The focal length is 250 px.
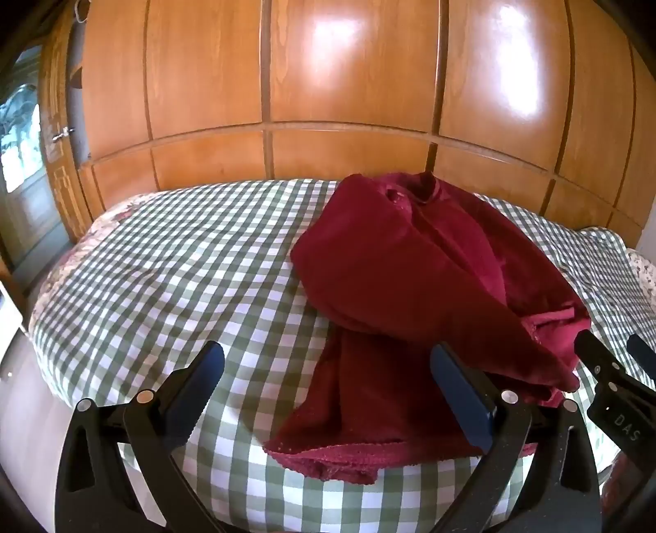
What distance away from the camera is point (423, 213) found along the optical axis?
0.388 metres

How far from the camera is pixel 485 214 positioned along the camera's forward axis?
43.3cm

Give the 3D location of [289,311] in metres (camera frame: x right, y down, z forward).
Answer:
(-0.042, 0.038, 0.271)

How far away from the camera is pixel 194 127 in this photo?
535mm

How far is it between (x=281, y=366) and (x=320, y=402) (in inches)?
2.28

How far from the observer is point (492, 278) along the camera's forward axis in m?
0.278

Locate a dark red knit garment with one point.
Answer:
(417,278)

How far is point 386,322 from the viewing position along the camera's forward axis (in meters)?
0.208

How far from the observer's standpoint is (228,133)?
54.7 centimetres

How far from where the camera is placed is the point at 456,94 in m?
0.425

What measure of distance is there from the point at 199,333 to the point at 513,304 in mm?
378

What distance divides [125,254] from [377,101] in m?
0.603

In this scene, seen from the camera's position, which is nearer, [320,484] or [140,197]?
[320,484]

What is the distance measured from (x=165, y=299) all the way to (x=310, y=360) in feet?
0.646

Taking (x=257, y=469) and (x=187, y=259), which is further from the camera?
(x=187, y=259)

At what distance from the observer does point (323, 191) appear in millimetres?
516

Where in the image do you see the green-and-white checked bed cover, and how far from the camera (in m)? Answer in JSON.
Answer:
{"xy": [164, 278], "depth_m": 0.299}

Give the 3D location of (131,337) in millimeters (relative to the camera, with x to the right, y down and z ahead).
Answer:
(-225, 70, 221)
